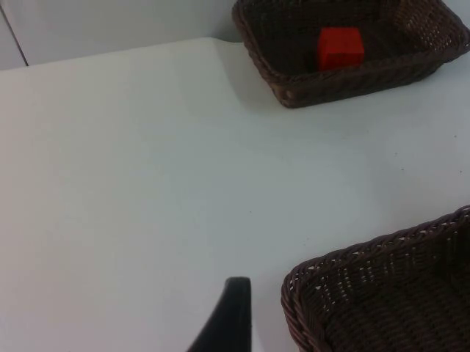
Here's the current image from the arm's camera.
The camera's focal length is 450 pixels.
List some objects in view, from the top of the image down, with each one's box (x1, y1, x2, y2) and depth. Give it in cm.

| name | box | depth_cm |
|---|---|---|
| brown wicker basket | [233, 0, 470, 108] | 67.3 |
| red cube | [317, 27, 364, 70] | 58.0 |
| brown wicker basket | [281, 206, 470, 352] | 44.2 |

